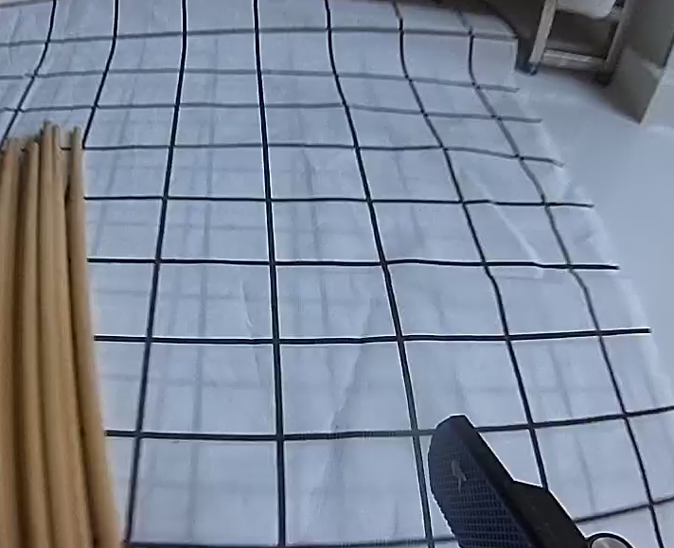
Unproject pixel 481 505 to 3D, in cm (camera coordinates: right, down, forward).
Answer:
(2.6, 3.9, 9.2)

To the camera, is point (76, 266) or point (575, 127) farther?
point (575, 127)

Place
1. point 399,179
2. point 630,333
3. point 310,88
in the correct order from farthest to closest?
1. point 310,88
2. point 399,179
3. point 630,333

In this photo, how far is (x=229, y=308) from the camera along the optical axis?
0.723ft

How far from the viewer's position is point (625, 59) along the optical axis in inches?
15.20

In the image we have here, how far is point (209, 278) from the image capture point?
0.750 feet

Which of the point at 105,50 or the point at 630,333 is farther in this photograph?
the point at 105,50

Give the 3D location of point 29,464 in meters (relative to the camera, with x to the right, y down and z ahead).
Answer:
(-0.091, 0.059, 0.152)

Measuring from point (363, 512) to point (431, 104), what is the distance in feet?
0.80

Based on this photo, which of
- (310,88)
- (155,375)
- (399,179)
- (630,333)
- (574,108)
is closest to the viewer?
(155,375)

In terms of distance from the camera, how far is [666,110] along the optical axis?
37.4 centimetres

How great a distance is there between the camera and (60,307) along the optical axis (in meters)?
0.20

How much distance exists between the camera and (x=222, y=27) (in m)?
0.35

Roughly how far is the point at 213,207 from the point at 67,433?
0.409 feet

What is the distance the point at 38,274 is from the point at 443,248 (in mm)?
172

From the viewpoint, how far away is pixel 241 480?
0.18 metres

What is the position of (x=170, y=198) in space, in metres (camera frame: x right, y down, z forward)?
(-0.075, -0.035, 0.256)

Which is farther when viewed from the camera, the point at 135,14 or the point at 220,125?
the point at 135,14

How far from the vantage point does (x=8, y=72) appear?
12.32 inches

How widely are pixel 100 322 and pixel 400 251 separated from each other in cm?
12.9

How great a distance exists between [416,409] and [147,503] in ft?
0.32

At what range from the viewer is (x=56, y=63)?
12.75 inches

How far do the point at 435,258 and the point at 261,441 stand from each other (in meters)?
0.11
